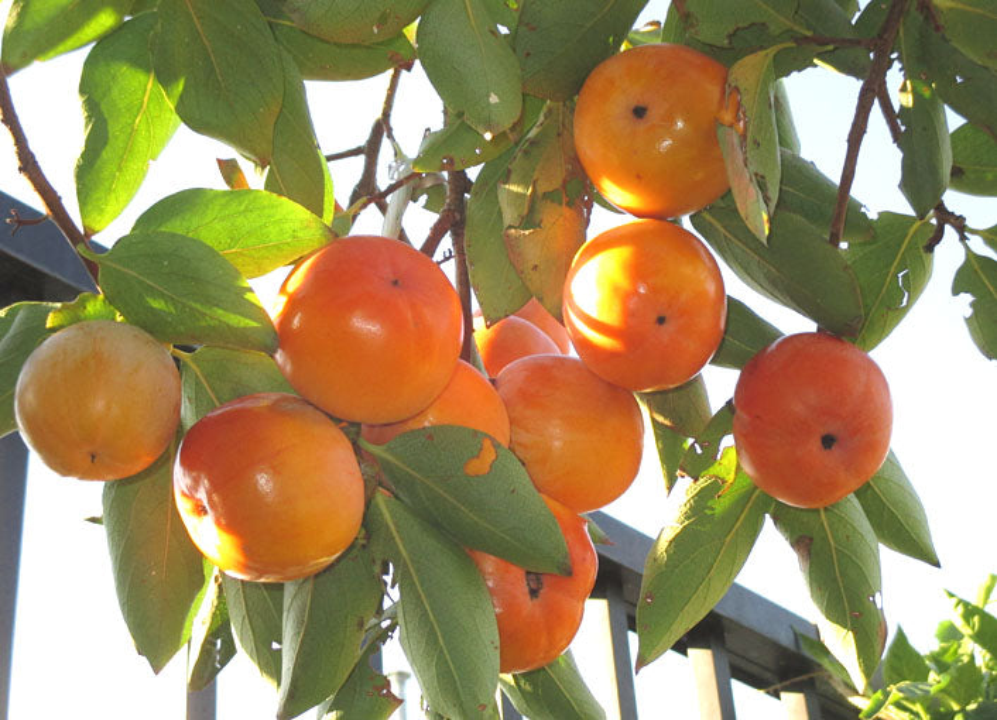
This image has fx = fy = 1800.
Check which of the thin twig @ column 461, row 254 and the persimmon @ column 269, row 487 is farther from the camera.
thin twig
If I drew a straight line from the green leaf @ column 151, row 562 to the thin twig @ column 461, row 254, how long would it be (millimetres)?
194
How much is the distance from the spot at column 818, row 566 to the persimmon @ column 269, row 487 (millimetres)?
257
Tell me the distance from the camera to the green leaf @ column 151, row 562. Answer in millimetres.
702
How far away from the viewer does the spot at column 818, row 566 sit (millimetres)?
762
